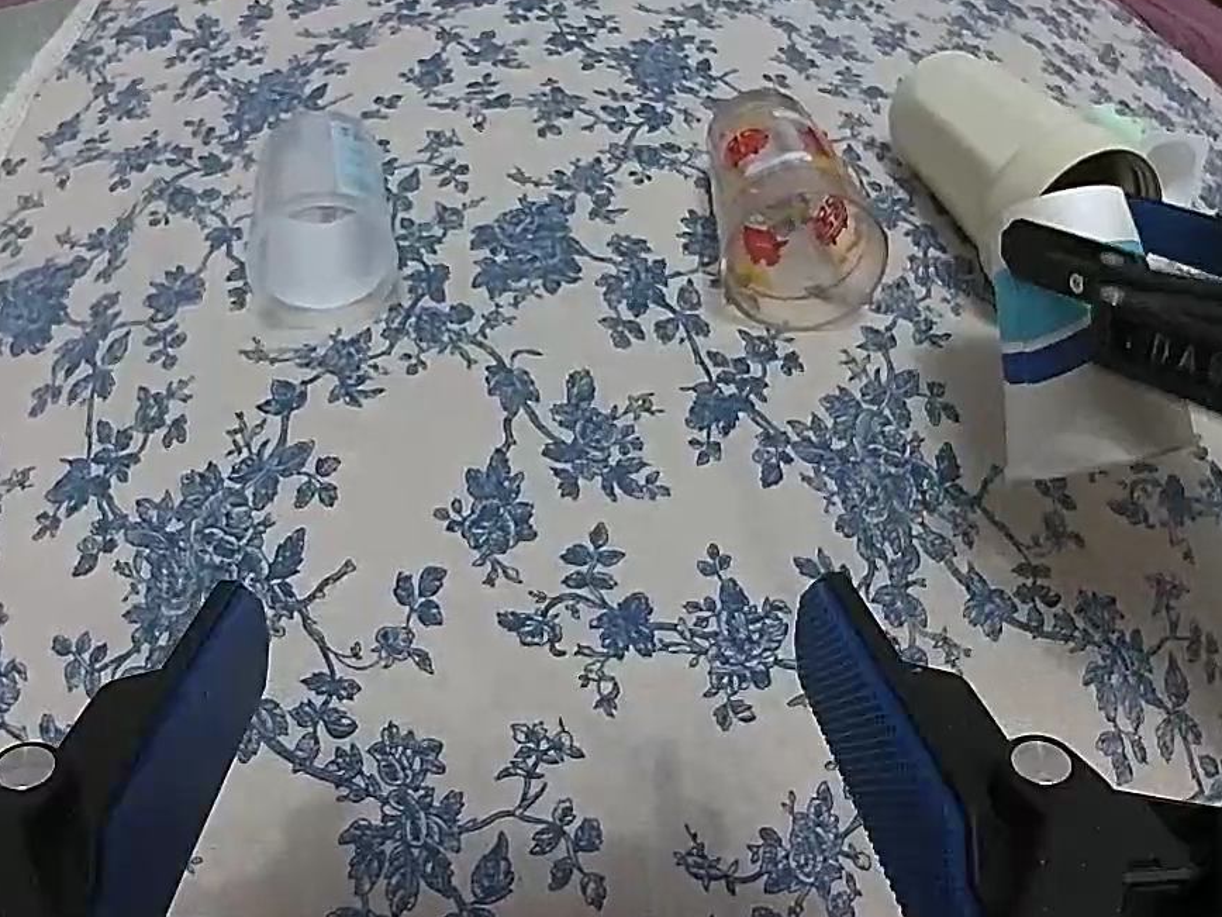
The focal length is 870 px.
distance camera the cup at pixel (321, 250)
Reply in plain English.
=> The cup at pixel (321, 250) sits 0.328 m from the camera.
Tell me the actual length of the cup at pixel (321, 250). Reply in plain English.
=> The real-world length of the cup at pixel (321, 250) comes to approximately 0.091 m.
